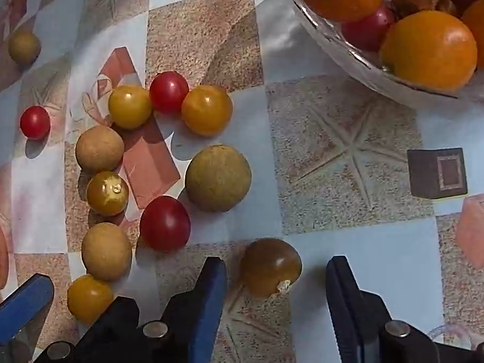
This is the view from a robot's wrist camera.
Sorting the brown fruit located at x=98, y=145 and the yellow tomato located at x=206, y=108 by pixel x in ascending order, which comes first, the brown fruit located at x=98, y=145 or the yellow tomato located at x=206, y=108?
the brown fruit
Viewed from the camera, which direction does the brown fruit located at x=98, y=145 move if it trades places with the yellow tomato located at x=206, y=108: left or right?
right
